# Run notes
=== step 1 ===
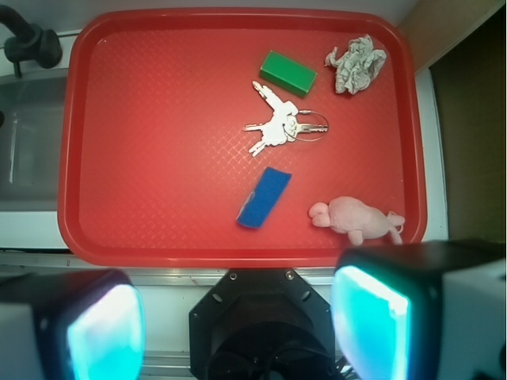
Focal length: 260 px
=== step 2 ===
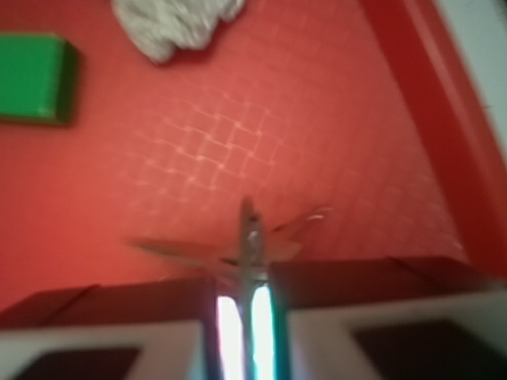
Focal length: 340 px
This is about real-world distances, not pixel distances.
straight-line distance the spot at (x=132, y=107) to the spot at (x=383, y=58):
93 millimeters
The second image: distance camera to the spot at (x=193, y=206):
119 millimeters
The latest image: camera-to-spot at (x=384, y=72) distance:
122 millimeters
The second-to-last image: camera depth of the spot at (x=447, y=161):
299 millimeters
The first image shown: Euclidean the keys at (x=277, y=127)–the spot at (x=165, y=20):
182 millimeters
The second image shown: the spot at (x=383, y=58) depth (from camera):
122 millimeters
